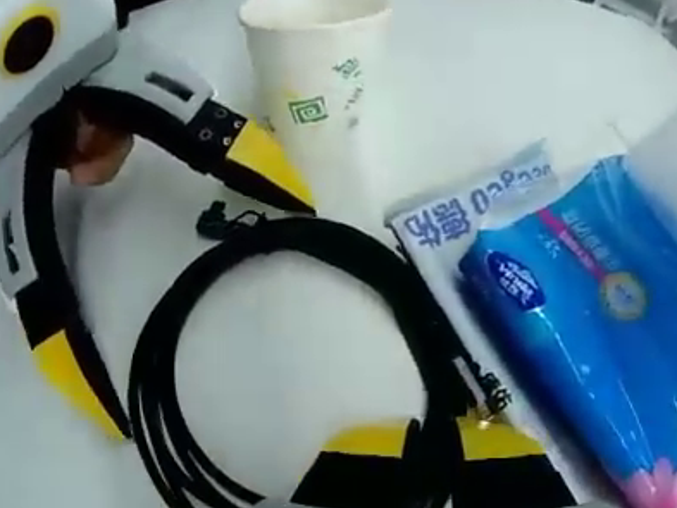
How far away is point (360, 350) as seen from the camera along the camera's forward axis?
140mm

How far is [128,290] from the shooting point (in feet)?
0.53

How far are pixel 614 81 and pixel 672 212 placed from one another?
0.33 m

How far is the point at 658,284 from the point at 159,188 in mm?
242

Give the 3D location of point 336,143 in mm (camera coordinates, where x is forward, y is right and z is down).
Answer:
(189, -2, -58)

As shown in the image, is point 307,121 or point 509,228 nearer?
point 509,228

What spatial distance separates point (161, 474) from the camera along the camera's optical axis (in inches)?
4.29

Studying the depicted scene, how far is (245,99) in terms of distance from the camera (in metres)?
0.24

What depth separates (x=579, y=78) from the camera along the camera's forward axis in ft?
0.91

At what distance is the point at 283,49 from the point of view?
0.442 feet

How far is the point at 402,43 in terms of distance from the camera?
29.0cm

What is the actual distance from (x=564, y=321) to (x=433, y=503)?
0.08 metres

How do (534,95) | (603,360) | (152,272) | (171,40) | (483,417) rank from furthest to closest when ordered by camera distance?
(171,40)
(534,95)
(152,272)
(483,417)
(603,360)

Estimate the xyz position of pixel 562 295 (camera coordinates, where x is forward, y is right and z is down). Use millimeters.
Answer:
(99, 69, 13)

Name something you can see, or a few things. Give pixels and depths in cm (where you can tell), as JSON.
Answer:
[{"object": "blue tissue pack", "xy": [621, 328], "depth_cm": 8.8}, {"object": "white paper cup", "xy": [317, 64], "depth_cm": 14.2}, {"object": "flat wipes packet", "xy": [471, 209], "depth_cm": 15.1}, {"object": "cable", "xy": [188, 355]}, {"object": "table", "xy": [533, 45], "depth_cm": 31.2}]

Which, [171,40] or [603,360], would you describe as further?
[171,40]

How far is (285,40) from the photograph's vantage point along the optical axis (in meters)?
0.13

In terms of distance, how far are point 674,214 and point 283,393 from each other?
0.15 metres
